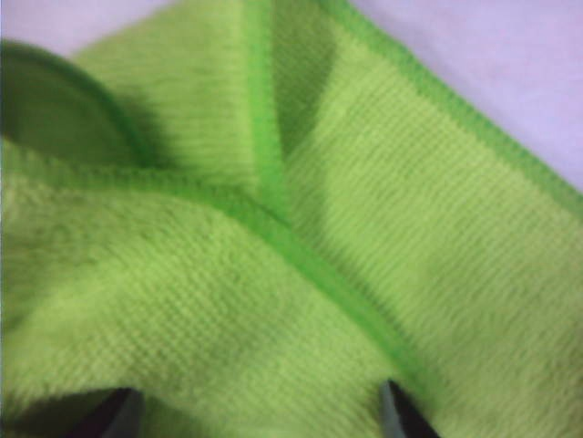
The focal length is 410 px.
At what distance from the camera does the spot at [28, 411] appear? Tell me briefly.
Depth: 90 millimeters.

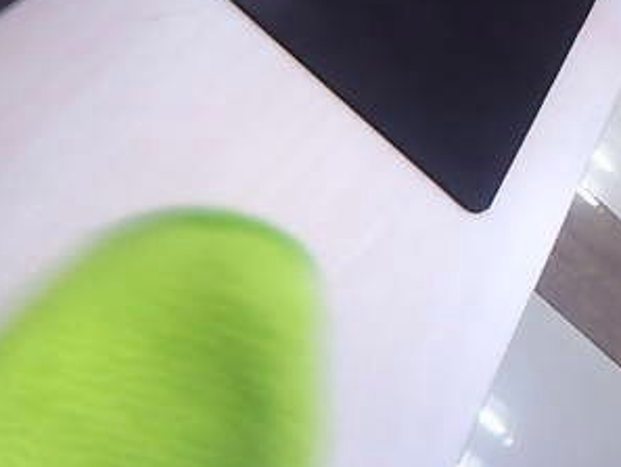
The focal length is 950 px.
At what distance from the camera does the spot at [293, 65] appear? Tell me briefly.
Depth: 534 millimeters.

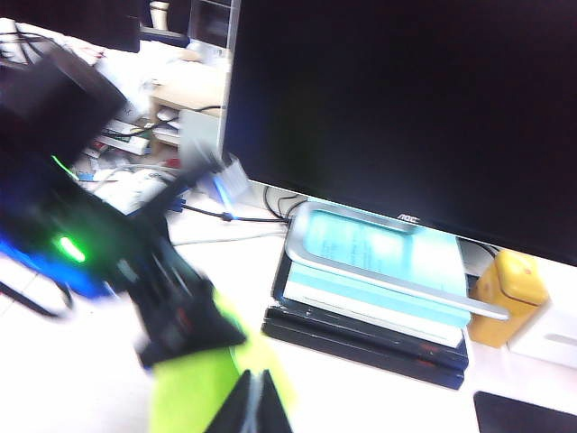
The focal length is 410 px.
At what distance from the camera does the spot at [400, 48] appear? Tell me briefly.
Depth: 417 millimeters.

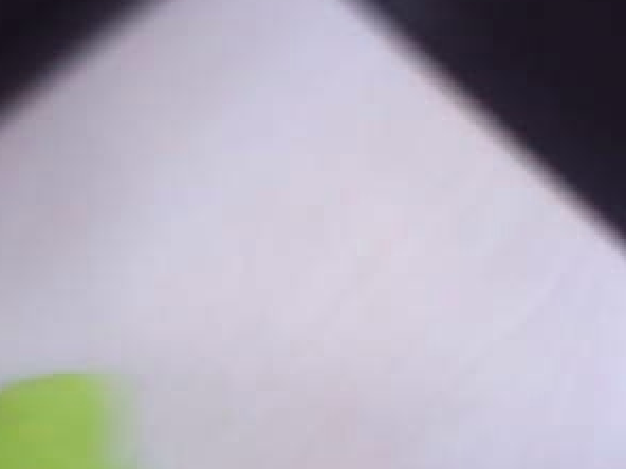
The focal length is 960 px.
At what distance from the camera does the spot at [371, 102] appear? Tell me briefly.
Depth: 437 millimeters.

